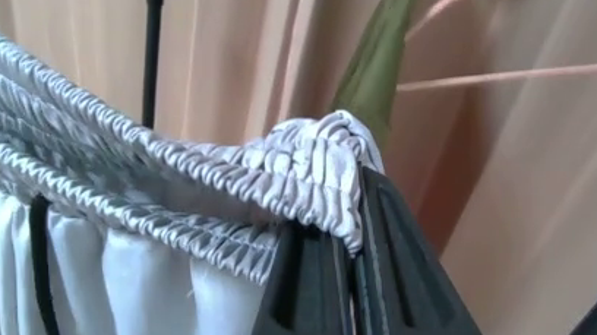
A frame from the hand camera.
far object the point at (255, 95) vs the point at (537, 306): the point at (255, 95)
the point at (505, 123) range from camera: 640mm
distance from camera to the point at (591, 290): 643mm
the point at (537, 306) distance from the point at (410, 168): 284mm
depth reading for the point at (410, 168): 747mm
